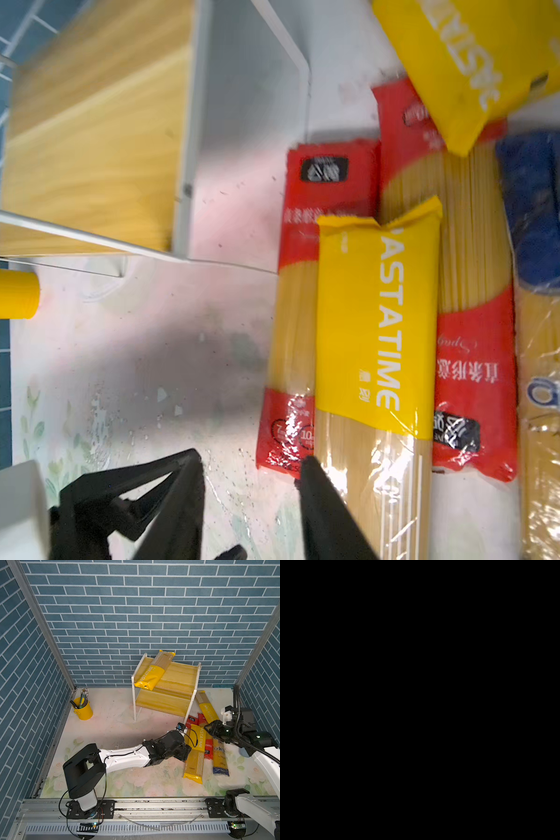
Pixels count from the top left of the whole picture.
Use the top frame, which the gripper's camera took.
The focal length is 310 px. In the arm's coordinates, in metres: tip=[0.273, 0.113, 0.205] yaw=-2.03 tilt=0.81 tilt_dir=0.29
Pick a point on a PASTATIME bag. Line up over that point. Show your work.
PASTATIME bag: at (373, 330)
Going straight down, the gripper lands at: (375, 380)
Error right in the picture ≈ 0.000 m
Error up in the picture ≈ 0.034 m
Picture right, in the arm's axes = (cos(yaw), sin(yaw)) = (cos(-2.03), sin(-2.03)) = (-0.443, -0.896)
Picture up, in the arm's axes = (-sin(yaw), cos(yaw)) = (0.896, -0.443)
Move = error right · picture right + error up · picture up = 0.000 · (-0.443, -0.896) + 0.034 · (0.896, -0.443) = (0.030, -0.015) m
New position = tip + move = (0.273, 0.113) + (0.030, -0.015) = (0.303, 0.098) m
Length of the move = √(0.030² + (-0.015)²) = 0.034 m
Lined up to begin with (within 0.02 m)? 0.034 ≥ 0.02, so no
